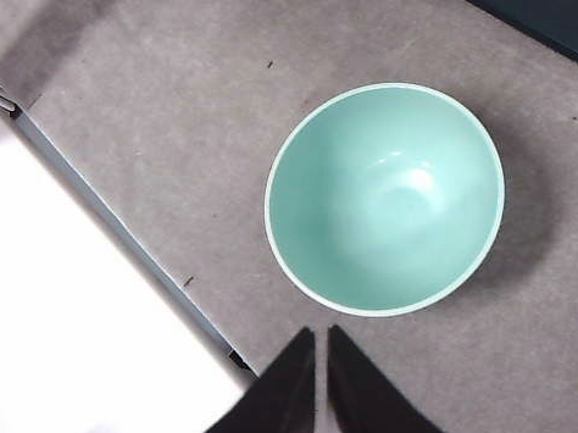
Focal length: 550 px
Operator: Depth estimate for the spot at x=26, y=154, please. Use centimeters. Round it.
Robot: 44 cm
Operator: I'd like to know which is nearer the camera: the spot at x=543, y=50 or the spot at x=26, y=322.
Robot: The spot at x=543, y=50
Operator: Are the camera and the spot at x=253, y=84 separated by more than 30 cm? True or false?
Robot: True
